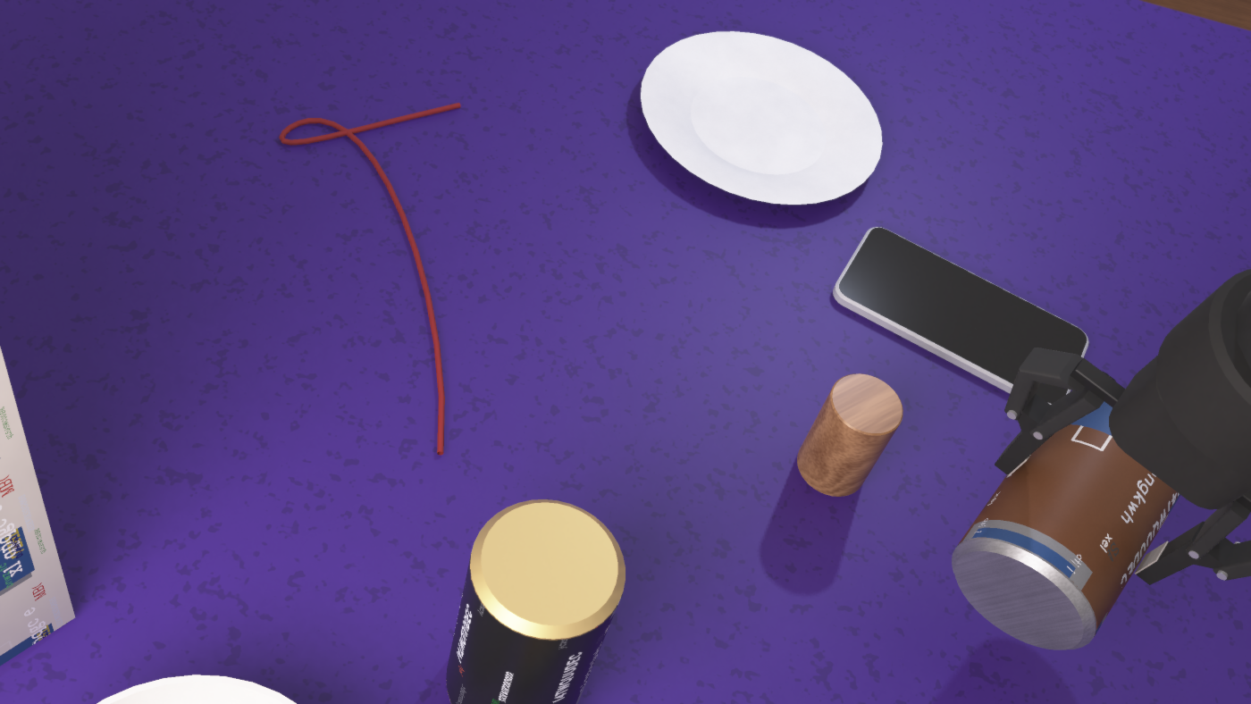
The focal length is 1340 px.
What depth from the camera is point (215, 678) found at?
577 millimetres

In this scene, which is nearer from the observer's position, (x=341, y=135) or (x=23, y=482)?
(x=23, y=482)

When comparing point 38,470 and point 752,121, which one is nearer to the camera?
point 38,470

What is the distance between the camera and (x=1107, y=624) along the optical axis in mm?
745

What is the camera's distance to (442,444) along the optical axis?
0.729m

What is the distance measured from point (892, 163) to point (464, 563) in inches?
17.48

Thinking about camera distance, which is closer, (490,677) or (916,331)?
(490,677)

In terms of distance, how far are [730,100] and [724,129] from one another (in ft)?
0.106

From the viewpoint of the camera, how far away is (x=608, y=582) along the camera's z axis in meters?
0.562

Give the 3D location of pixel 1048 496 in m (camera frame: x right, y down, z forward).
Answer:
(0.199, 0.068, 0.632)

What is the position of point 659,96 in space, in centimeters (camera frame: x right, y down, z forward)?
(2.3, -17.5, 92.4)

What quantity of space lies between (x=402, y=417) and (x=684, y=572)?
0.175 metres

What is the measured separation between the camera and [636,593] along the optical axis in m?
0.700

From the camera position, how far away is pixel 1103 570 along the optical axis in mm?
618

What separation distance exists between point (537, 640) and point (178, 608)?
206mm

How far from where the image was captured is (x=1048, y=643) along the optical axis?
64.6 cm

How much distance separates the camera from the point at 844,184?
0.904 meters

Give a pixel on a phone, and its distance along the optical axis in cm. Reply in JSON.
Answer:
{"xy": [952, 311], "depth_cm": 85.8}
